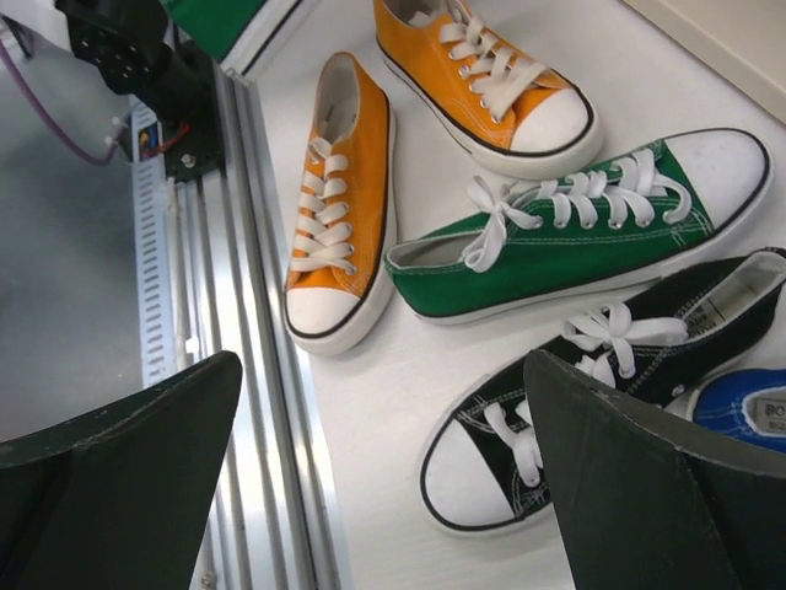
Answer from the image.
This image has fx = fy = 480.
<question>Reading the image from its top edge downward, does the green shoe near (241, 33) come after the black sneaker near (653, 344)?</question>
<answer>No</answer>
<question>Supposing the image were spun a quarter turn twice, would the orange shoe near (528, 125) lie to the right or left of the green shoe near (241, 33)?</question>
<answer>Left</answer>
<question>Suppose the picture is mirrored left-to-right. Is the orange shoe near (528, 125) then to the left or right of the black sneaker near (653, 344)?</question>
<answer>Right</answer>
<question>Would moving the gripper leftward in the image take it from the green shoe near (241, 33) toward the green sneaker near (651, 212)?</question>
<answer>No</answer>
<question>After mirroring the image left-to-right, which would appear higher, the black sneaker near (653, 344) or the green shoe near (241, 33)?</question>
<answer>The green shoe</answer>
